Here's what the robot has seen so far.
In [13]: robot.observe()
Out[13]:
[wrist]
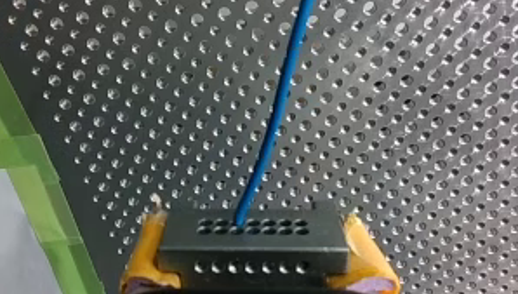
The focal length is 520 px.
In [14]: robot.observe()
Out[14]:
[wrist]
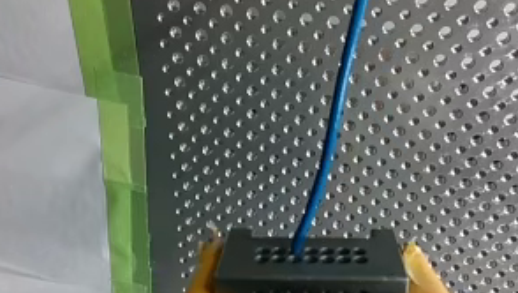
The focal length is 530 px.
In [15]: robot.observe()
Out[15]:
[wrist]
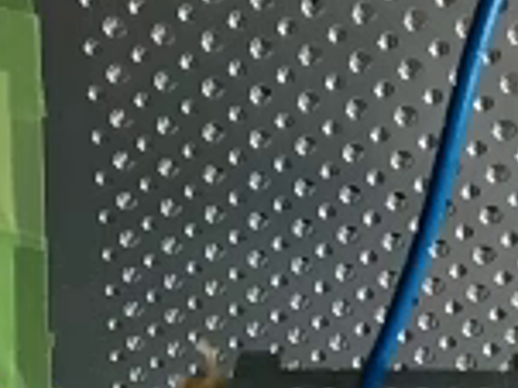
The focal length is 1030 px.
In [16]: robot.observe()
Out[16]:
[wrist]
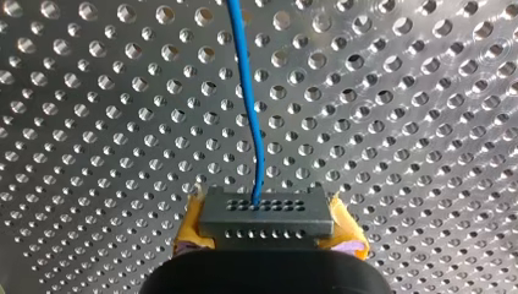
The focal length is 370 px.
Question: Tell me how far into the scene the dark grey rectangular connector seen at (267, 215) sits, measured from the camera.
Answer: About 4.6 inches

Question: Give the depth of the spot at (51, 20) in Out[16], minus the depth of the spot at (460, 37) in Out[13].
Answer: -7.4 inches

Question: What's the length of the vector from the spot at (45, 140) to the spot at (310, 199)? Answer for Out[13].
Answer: About 8.9 inches

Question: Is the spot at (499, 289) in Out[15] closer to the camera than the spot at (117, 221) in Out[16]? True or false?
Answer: False

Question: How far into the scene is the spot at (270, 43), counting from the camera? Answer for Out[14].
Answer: About 16.1 inches

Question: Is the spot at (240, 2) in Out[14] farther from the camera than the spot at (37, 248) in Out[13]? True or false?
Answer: False

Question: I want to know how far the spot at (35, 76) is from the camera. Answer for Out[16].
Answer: About 8.5 inches

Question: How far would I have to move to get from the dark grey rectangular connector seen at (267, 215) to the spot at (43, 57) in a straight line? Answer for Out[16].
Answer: About 6.7 inches

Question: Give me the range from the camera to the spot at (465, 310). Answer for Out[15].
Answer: About 17.9 inches

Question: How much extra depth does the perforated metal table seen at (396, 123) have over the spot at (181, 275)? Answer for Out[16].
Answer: About 5.7 inches

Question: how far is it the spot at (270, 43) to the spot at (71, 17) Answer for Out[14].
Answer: About 6.2 inches

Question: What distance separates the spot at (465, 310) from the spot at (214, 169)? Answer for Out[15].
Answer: About 5.0 inches

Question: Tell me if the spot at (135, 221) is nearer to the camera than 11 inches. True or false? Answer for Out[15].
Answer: False

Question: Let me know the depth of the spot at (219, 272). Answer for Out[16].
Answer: About 3.0 inches

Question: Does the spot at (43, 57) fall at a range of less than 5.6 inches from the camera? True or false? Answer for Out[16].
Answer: False

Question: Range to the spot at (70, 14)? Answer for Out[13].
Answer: About 14.8 inches

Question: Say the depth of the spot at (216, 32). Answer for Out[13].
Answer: About 15.1 inches

